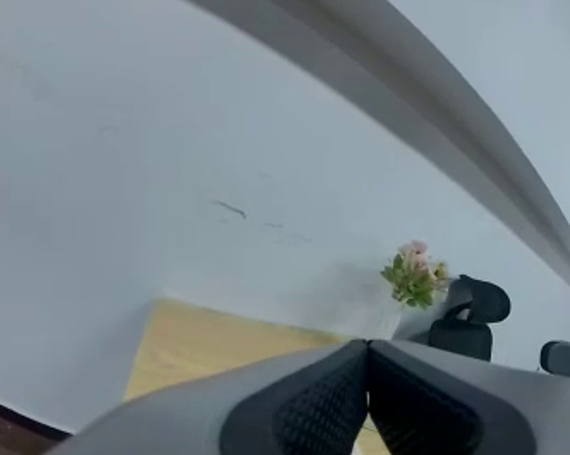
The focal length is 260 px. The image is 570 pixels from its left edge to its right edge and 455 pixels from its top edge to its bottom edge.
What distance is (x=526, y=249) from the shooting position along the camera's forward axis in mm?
908

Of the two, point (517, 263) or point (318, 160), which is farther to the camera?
point (517, 263)

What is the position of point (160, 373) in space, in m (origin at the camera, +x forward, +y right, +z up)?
(0.415, -0.221, -0.242)

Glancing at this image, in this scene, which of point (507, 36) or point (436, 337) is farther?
point (436, 337)

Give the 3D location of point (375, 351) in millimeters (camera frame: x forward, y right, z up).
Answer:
(94, 34, -51)

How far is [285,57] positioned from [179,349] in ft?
2.087

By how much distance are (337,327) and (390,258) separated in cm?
26.5

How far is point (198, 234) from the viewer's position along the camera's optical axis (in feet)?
1.960

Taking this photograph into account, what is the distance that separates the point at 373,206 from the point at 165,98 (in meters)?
0.552

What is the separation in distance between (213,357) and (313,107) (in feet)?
1.878

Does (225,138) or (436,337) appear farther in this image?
(436,337)

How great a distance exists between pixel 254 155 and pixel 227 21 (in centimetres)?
30.0

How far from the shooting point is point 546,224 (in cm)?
88.7

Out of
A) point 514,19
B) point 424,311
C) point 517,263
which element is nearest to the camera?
point 514,19

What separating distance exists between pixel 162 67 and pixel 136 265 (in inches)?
16.52

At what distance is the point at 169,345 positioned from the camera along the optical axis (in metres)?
0.484

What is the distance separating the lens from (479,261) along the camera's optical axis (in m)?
0.832

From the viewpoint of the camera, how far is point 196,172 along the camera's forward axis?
0.561 metres

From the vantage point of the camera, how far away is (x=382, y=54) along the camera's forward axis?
546 mm

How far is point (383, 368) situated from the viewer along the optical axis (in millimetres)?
90

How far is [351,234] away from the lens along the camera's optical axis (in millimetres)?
674

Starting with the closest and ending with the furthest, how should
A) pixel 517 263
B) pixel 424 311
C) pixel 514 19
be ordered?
pixel 514 19 → pixel 424 311 → pixel 517 263

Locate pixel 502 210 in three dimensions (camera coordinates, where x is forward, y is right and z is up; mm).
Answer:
(789, 852, 64)
